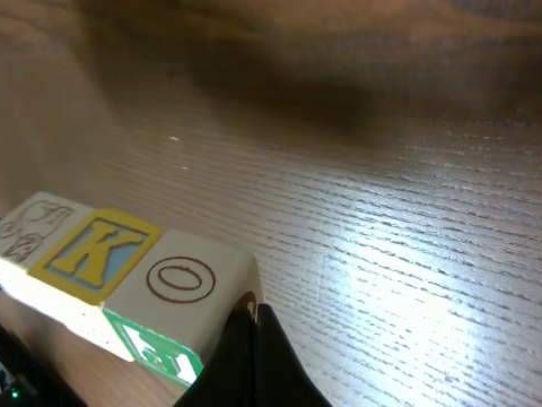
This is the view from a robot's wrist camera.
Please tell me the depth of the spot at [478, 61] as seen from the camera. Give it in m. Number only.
0.119
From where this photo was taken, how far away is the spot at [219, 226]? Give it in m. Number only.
0.200
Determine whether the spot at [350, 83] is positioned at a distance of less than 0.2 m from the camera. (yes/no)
Yes.
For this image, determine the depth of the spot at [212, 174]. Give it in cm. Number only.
19.3
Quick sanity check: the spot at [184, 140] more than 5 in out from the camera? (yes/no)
Yes.
